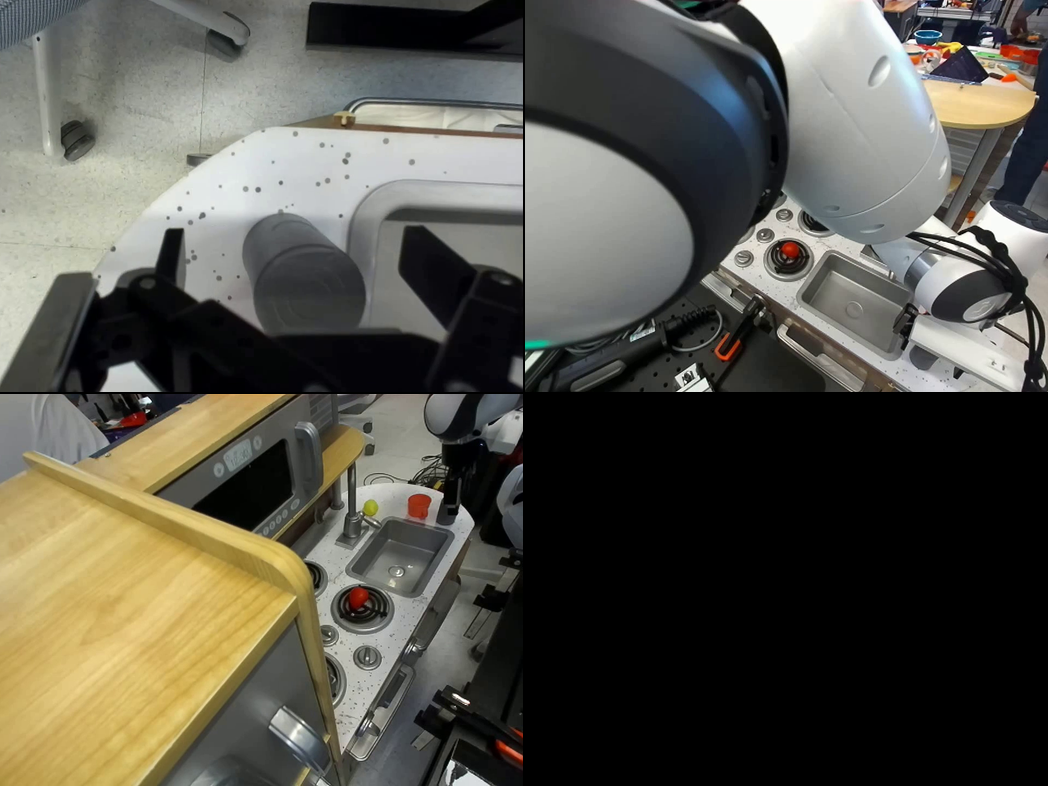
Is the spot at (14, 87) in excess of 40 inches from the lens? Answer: Nope
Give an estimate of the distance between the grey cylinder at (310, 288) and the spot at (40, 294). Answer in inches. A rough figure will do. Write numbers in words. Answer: Thirty-one inches
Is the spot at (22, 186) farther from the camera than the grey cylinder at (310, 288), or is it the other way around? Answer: The spot at (22, 186)
